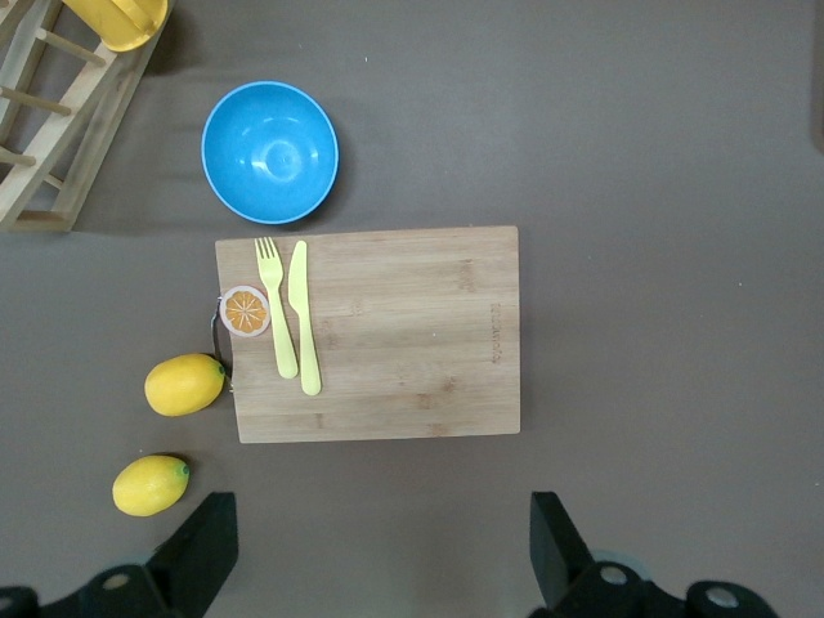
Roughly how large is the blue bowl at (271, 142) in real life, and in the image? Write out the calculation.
Actual size ≈ 13.5 cm
Edges: (269, 81), (269, 223)
Size in pixels = 223 - 81 = 142 px
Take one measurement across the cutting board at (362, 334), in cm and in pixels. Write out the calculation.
Actual size ≈ 32.3 cm
Edges: (230, 339), (517, 329)
Size in pixels = sqrt((517 - 230)^2 + (339 - 329)^2) = 287 px
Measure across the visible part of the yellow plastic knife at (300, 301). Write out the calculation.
Actual size ≈ 16.7 cm
Edges: (295, 247), (310, 394)
Size in pixels = sqrt((310 - 295)^2 + (394 - 247)^2) = 148 px
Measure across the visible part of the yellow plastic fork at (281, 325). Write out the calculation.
Actual size ≈ 15.9 cm
Edges: (264, 237), (292, 377)
Size in pixels = sqrt((292 - 264)^2 + (377 - 237)^2) = 143 px
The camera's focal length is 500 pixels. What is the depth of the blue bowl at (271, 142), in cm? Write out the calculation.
Depth = focal length * actual size / size in pixels = 500 * 13.5 / 142 = 47.5 cm
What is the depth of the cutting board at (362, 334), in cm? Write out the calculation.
Depth = focal length * actual size / size in pixels = 500 * 32.3 / 287 = 56.3 cm
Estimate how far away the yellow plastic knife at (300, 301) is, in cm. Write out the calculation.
Depth = focal length * actual size / size in pixels = 500 * 16.7 / 148 = 56.4 cm
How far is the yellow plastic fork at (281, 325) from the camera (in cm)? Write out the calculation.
Depth = focal length * actual size / size in pixels = 500 * 15.9 / 143 = 55.6 cm
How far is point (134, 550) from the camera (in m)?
0.629
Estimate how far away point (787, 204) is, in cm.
54.1
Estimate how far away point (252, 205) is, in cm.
51.3
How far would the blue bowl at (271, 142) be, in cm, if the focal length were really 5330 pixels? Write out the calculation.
Depth = focal length * actual size / size in pixels = 5330 * 13.5 / 142 = 506.7 cm
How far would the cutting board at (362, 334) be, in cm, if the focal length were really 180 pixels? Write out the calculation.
Depth = focal length * actual size / size in pixels = 180 * 32.3 / 287 = 20.3 cm
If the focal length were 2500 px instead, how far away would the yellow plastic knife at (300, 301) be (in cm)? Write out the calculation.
Depth = focal length * actual size / size in pixels = 2500 * 16.7 / 148 = 282.1 cm
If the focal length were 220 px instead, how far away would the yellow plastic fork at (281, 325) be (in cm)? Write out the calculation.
Depth = focal length * actual size / size in pixels = 220 * 15.9 / 143 = 24.5 cm
